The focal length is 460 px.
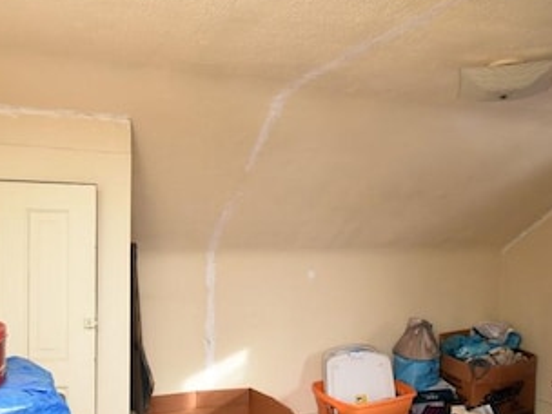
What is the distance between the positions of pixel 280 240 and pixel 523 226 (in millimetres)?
1971

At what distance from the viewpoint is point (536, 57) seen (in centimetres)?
166

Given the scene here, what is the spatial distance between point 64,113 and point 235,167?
81 centimetres

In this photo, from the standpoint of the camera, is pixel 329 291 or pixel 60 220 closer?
pixel 60 220

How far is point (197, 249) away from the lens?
2.69 meters

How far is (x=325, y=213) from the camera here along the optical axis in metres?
2.75

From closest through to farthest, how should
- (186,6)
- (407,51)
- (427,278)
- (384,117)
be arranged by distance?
(186,6), (407,51), (384,117), (427,278)

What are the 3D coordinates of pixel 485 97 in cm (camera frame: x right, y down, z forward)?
(82, -43, 193)

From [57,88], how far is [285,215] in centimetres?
141

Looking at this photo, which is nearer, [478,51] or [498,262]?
[478,51]

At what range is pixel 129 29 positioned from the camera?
134 cm

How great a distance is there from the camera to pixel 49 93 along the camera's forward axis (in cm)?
163

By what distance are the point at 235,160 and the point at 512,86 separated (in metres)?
1.15

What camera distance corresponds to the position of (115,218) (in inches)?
70.4

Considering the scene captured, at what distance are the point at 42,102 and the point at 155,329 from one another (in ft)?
4.76

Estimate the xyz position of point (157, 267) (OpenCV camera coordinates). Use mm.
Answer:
(-711, 365, 2623)

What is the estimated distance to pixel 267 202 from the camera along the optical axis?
2515mm

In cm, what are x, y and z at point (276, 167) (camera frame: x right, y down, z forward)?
(-1, -18, 230)

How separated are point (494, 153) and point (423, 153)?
1.53 ft

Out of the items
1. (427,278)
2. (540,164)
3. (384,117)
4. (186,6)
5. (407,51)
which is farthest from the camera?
(427,278)

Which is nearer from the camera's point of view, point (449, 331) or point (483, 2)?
point (483, 2)

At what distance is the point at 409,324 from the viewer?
11.0ft

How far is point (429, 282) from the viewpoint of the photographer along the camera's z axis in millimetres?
3537
